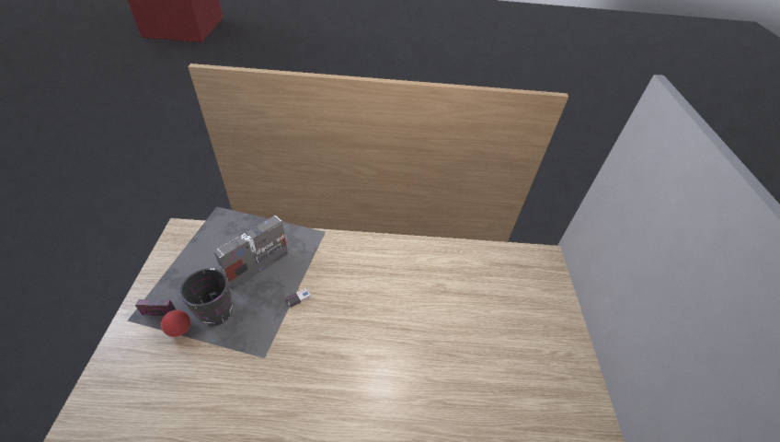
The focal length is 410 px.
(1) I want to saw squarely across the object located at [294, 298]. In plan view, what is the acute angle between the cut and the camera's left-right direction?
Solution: ~52 degrees.
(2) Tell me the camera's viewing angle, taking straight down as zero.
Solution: ~44 degrees.
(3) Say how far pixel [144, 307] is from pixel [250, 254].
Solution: ~246 millimeters.
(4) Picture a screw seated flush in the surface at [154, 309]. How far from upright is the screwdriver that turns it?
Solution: ~88 degrees.
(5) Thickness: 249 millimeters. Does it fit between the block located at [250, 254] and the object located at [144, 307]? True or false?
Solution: False.
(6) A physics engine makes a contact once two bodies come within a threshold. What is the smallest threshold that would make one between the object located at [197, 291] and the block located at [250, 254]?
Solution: ~16 millimeters.
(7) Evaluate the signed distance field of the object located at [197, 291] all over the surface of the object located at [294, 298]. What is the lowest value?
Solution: ~118 millimeters.
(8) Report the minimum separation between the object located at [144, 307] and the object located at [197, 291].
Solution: ~46 millimeters.
